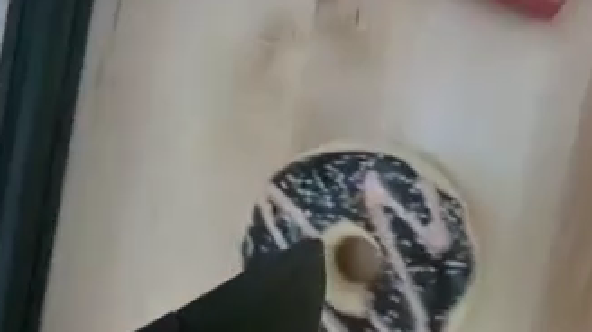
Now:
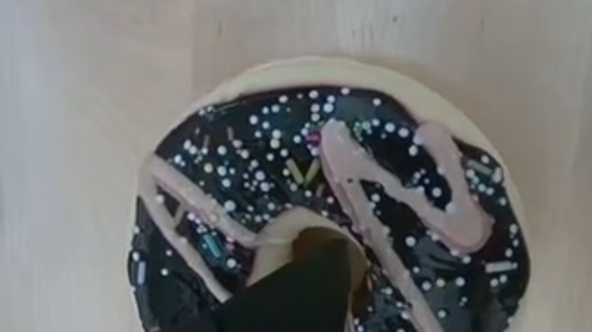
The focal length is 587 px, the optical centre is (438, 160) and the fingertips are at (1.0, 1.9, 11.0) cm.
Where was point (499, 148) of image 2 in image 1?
[465, 201]
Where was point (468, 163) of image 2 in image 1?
[443, 203]
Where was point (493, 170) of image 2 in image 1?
[457, 208]
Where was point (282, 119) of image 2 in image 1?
[344, 168]
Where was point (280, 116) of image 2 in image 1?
[343, 166]
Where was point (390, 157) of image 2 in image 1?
[399, 194]
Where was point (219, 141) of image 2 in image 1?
[307, 176]
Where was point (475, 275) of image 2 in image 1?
[442, 267]
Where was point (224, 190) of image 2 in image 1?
[306, 204]
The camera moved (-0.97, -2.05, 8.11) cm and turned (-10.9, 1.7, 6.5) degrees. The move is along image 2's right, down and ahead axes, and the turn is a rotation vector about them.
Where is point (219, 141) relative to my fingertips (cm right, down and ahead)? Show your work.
In image 1: (307, 176)
Lens distortion: small
Without the rotation = (307, 176) rotated by (10.9, -1.7, -6.5) degrees = (283, 80)
Shift in x = 283 - 219 = 64 px
Pixels from centre = 283 - 438 = -155 px
Depth = (focal length · move right - pixels from centre · move ahead) / shift = (587 · (-0.97) - (-155) · 8.11) / 64 = (-569.39 - (-1257.05)) / 64 = 687.66 / 64 = 10.7 cm
Right of the camera = (x - centre x) · depth / focal length = (219 - 438) · 10.7 / 587 = -4.0 cm
Down from the camera = (y - centre y) · depth / focal length = (141 - 160) · 10.7 / 587 = -0.3 cm
Offset = (right, down, depth) - fingertips = (-4.0, -0.3, 10.7) - (1.0, 1.9, 11.0) = (-5.0, -2.2, -0.3) cm
Would the fingertips close on that exact spot? no
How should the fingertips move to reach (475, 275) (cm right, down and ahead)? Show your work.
In image 1: (442, 267)
Lens distortion: small
Without the rotation = (442, 267) rotated by (10.9, -1.7, -6.5) degrees = (430, 154)
Shift in y = 154 - 275 = -121 px
Pixels from centre = 154 - 160 = -6 px
Depth = (focal length · move down - pixels from centre · move ahead) / shift = (587 · (-2.05) - (-6) · 8.11) / (-121) = (-1203.35 - (-48.66)) / (-121) = -1154.69 / (-121) = 9.5 cm
Right of the camera = (x - centre x) · depth / focal length = (475 - 438) · 9.5 / 587 = 0.6 cm
Down from the camera = (y - centre y) · depth / focal length = (275 - 160) · 9.5 / 587 = 1.9 cm
Offset = (right, down, depth) - fingertips = (0.6, 1.9, 9.5) - (1.0, 1.9, 11.0) = (-0.4, 0.0, -1.5) cm
Would the fingertips close on that exact spot? yes
